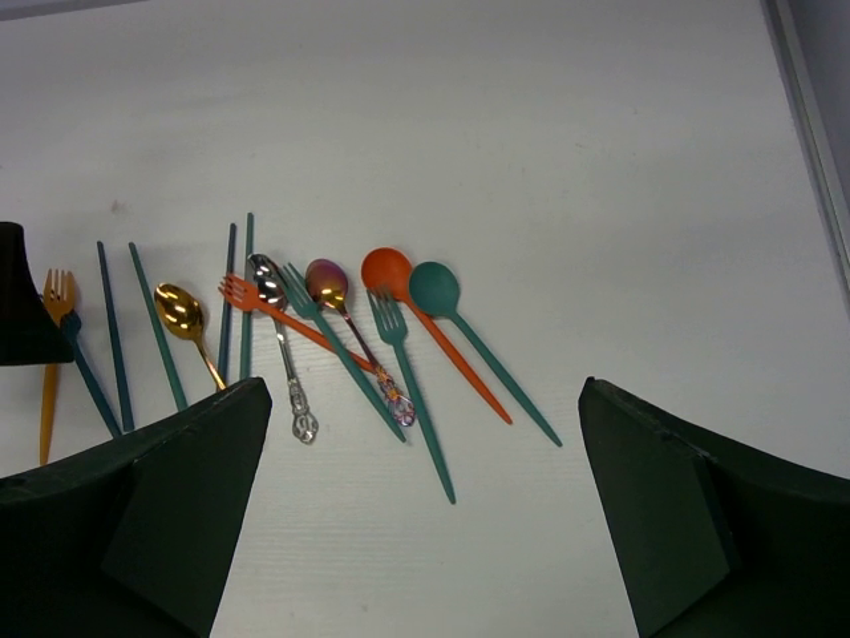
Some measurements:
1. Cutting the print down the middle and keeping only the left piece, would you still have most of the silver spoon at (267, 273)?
yes
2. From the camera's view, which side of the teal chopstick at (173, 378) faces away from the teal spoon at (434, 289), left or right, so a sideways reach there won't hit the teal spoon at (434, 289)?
left
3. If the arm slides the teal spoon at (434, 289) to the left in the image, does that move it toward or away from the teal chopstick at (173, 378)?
toward
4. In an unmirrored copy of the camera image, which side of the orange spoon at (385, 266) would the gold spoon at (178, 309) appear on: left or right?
left
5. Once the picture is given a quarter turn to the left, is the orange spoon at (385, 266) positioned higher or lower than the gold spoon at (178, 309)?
higher
